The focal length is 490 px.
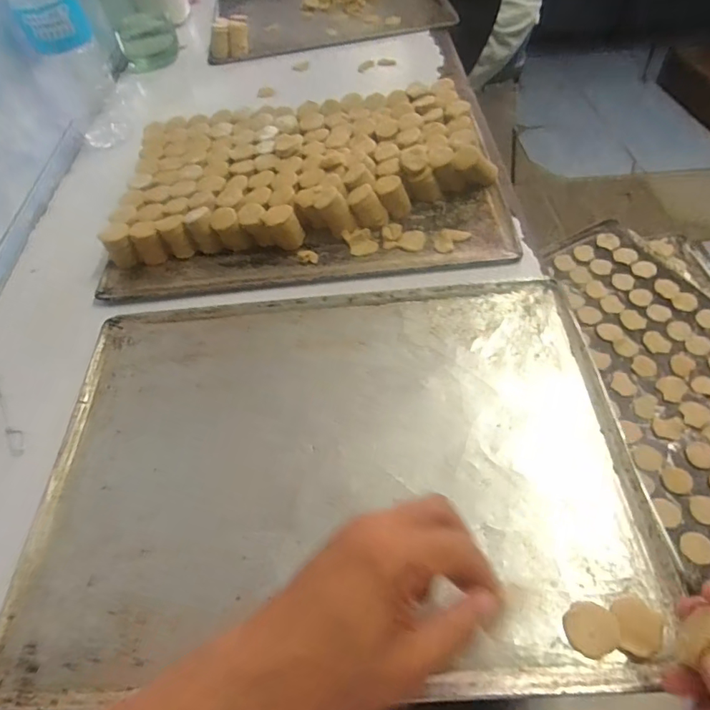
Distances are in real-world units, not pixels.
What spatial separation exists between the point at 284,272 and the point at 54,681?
38.5 cm

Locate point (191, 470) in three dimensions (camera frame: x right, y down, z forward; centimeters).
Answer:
(-13.7, 9.7, 40.6)

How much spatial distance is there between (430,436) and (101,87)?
80.8 centimetres

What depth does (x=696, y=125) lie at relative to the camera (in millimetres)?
2207

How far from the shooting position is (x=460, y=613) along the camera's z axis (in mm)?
244

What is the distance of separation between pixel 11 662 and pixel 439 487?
1.038 ft

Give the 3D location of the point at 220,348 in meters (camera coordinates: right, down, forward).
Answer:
(-0.133, -0.007, 0.479)

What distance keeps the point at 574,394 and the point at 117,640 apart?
0.384m

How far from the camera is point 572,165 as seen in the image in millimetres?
2155

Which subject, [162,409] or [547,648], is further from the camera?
[162,409]

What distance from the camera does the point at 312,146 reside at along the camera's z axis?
1.984 ft

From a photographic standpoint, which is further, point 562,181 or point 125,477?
point 562,181

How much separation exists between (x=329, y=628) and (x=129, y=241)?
0.474 meters

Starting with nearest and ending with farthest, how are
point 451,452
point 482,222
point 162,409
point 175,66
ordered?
1. point 451,452
2. point 162,409
3. point 482,222
4. point 175,66

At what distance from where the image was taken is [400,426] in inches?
16.14

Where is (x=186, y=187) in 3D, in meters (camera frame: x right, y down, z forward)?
(-0.206, -0.205, 0.594)

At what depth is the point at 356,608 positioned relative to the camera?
22.4 cm

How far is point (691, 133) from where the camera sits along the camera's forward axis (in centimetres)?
218.7

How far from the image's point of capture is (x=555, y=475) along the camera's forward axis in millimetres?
373

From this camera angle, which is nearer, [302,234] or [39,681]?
[39,681]

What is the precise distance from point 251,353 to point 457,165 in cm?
31.2

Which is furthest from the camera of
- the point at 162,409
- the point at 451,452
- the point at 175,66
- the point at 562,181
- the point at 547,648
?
the point at 562,181

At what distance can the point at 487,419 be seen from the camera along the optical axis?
412mm
